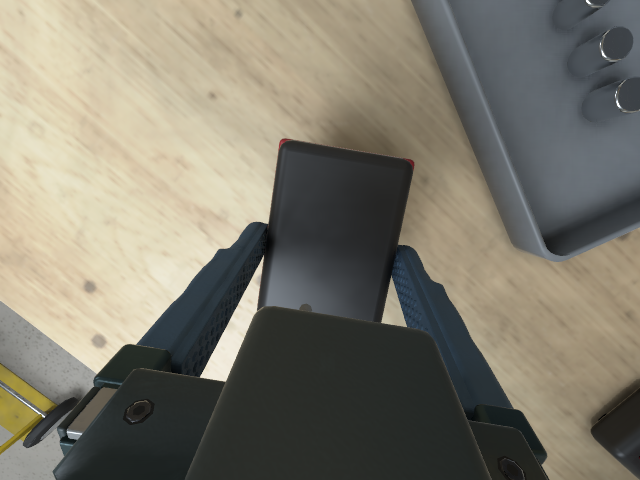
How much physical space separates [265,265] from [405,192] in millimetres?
84

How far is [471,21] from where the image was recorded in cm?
21.4

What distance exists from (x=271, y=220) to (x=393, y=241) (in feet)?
0.215

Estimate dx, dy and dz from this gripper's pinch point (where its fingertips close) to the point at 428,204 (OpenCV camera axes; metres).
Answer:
(0.084, -0.033, 0.073)

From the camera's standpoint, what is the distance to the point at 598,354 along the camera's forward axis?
0.850 feet

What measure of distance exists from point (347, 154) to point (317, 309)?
0.084 metres

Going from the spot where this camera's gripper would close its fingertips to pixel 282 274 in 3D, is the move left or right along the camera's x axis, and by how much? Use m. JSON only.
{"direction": "left", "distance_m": 0.026}

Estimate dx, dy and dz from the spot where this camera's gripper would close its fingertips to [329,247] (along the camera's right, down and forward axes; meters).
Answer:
(-0.001, 0.000, -0.014)

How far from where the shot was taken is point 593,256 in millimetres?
245

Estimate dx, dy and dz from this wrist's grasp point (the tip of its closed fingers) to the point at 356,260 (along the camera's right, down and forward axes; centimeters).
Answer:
(1.3, 0.7, -1.4)

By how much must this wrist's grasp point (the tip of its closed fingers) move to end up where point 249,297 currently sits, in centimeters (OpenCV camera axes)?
(-6.9, 4.7, 9.1)

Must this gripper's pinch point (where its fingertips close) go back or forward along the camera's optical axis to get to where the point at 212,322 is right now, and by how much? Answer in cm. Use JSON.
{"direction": "back", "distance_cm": 7.7}

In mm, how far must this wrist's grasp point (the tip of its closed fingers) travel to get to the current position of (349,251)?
17

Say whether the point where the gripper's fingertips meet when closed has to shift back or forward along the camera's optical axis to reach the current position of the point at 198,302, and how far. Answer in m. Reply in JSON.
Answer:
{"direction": "back", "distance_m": 0.074}

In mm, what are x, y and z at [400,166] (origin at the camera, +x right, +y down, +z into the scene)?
(41, -37, 147)

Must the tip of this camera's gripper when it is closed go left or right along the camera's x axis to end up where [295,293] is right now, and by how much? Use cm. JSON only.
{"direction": "left", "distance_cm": 1.9}

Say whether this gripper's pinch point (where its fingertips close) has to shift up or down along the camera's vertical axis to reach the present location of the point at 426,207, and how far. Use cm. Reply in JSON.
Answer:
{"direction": "up", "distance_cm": 3.1}

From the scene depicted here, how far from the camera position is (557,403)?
0.268 m

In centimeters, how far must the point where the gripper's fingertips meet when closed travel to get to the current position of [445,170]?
13.3

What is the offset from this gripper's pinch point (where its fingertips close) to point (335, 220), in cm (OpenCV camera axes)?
(0.2, -1.4, -1.7)
